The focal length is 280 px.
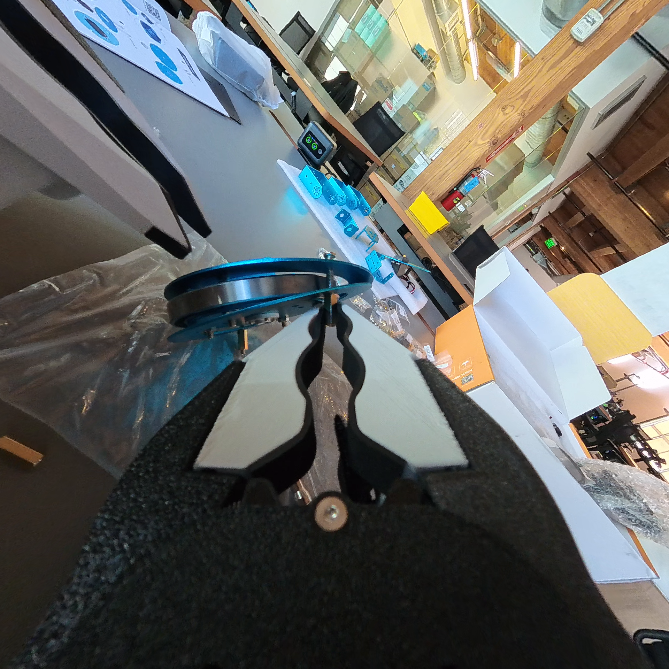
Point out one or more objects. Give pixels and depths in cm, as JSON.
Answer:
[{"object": "disc", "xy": [253, 286], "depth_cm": 11.2}, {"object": "printed sheet", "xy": [145, 47], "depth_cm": 38.5}]

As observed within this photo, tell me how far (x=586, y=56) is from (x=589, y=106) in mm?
1572

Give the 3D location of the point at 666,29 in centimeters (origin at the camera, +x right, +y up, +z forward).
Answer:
(304.8, 280.2, 257.5)

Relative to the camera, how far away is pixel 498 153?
2.35 meters

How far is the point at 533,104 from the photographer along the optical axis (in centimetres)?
200.9

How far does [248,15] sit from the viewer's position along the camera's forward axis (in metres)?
1.57

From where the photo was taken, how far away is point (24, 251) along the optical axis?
0.15 meters

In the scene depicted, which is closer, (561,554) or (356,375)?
(561,554)

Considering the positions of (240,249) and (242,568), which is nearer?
(242,568)

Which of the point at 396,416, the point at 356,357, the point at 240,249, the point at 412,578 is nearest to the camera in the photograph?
the point at 412,578

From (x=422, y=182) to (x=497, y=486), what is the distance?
113.21 inches

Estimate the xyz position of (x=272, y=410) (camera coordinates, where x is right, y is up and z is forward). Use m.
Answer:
(-0.017, -0.021, 0.077)

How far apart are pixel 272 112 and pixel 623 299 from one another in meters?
1.30

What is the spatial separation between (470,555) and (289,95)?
2057mm

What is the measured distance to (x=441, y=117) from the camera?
12.462 ft

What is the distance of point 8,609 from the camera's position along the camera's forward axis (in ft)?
0.29

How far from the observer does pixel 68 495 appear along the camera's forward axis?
0.367 ft

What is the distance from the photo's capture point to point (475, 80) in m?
3.62
